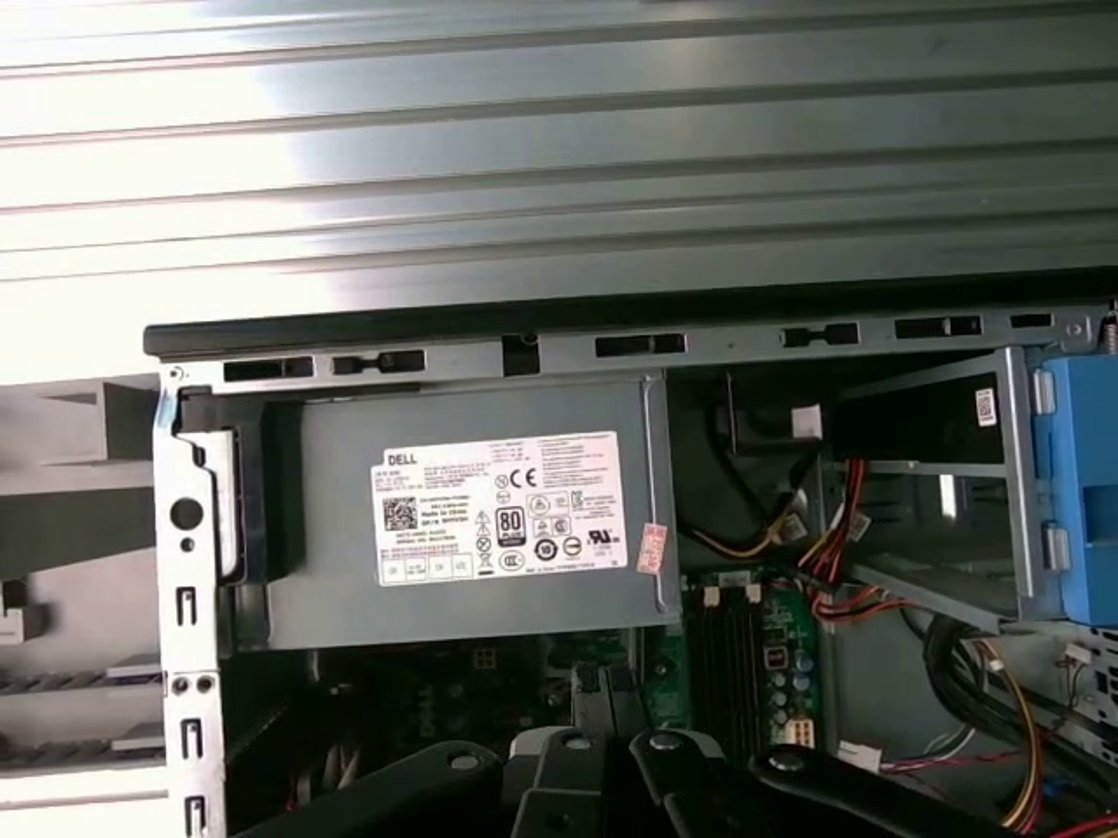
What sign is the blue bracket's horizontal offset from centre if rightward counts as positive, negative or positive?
positive
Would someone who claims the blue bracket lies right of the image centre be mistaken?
no
